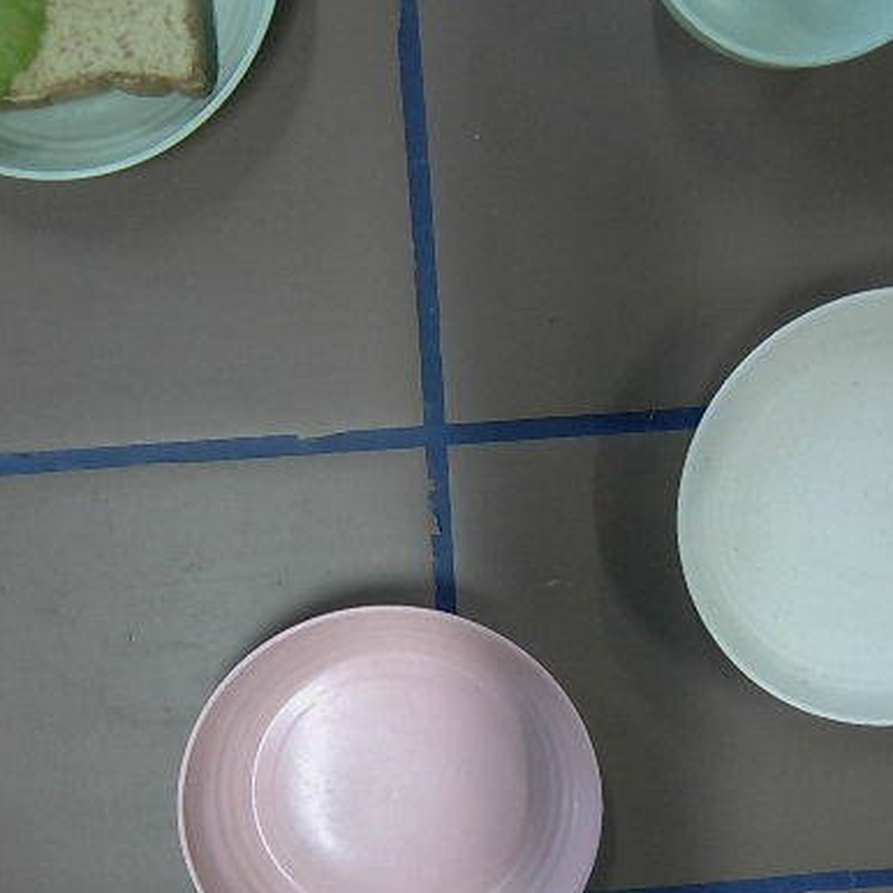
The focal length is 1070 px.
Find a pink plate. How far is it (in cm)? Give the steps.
Location: (392, 785)
Edge pixels: (179, 806), (600, 806)
Size in the image = 600 - 179 = 421 px
Actual size ≈ 20.6 cm
Distance from the camera = focal length · actual size / size in the image = 1070 · 20.6 / 421 = 52.4 cm
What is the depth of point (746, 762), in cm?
53.4
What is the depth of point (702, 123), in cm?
48.2
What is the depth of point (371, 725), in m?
0.53
